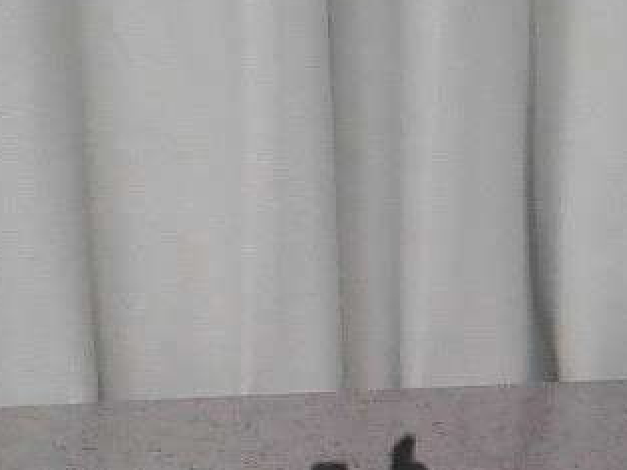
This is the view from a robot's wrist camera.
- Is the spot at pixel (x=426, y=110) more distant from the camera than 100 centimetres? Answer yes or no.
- no
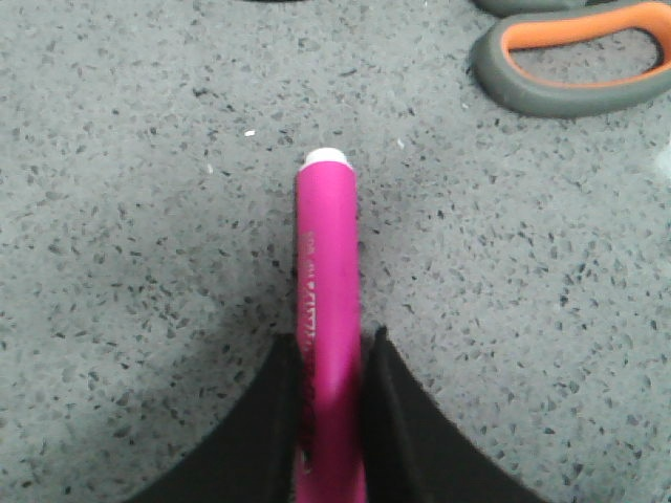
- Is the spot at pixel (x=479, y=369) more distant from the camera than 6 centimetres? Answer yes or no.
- yes
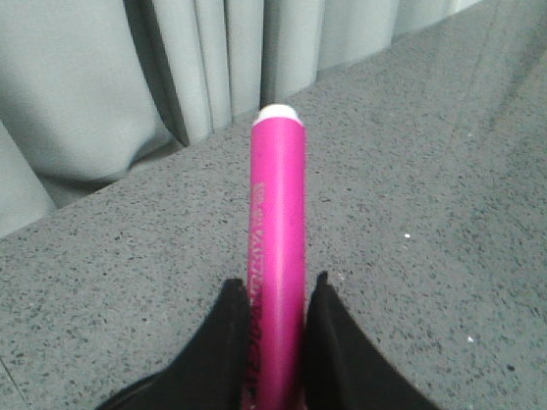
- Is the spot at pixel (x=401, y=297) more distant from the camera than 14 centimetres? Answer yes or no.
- yes
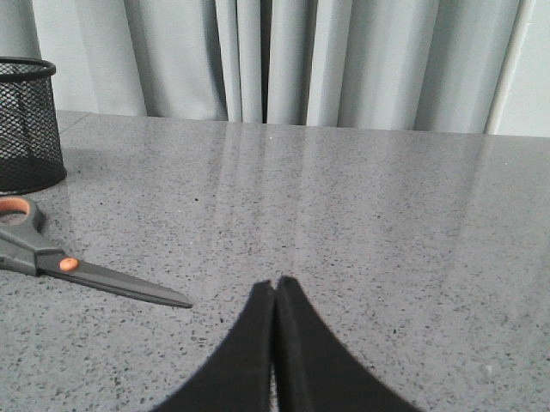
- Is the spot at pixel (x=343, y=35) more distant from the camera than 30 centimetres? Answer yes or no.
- yes
